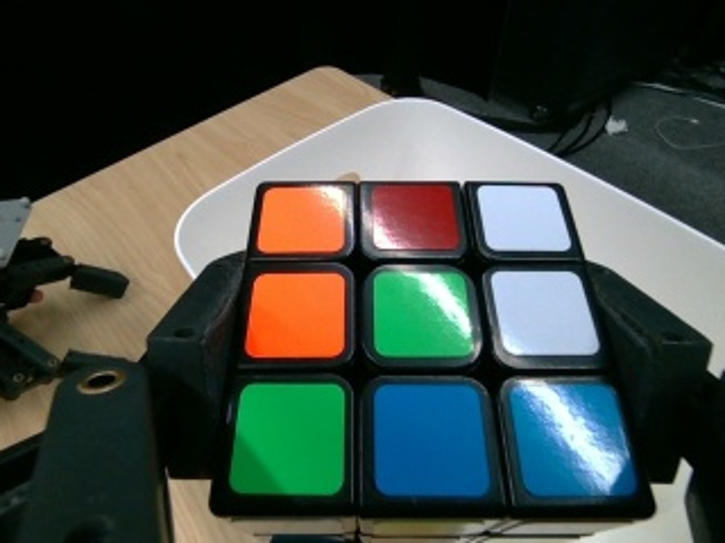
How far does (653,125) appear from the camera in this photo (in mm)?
1528

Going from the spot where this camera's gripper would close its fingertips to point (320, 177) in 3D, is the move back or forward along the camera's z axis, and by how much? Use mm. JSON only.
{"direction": "forward", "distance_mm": 190}

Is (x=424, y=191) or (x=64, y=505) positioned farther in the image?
(x=424, y=191)

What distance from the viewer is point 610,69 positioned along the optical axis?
1.461 metres

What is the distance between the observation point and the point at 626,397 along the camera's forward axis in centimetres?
7.4

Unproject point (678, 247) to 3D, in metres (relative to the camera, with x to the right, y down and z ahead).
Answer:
(0.145, -0.011, 0.225)

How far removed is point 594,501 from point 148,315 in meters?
0.390

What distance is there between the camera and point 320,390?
0.076 m

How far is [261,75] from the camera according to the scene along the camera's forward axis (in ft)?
3.144

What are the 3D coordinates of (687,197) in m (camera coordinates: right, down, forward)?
(0.878, -0.199, 1.318)

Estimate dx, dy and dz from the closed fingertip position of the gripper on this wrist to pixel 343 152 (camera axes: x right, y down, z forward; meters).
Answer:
(-0.021, -0.080, 0.191)

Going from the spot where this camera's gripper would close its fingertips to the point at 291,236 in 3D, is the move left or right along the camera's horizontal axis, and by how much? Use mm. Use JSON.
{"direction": "left", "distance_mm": 23}

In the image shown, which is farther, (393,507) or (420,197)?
(420,197)

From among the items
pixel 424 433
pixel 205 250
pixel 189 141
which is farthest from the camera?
pixel 189 141

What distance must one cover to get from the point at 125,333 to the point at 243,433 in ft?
1.179

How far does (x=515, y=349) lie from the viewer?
0.079 metres

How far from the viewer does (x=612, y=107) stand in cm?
160.0

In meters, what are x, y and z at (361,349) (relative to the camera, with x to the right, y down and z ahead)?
(0.000, 0.013, 0.081)

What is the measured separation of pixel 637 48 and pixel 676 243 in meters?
1.581

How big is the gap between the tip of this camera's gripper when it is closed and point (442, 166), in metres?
0.225

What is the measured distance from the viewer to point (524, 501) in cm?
6.5

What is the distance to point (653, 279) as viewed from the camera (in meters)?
0.242

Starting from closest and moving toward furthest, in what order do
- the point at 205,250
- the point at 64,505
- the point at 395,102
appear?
the point at 64,505
the point at 205,250
the point at 395,102

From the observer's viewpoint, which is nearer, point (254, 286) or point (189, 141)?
point (254, 286)

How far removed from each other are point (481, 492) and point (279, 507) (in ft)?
0.088

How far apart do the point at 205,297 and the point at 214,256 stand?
0.200 metres

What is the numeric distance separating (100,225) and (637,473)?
1.642 feet
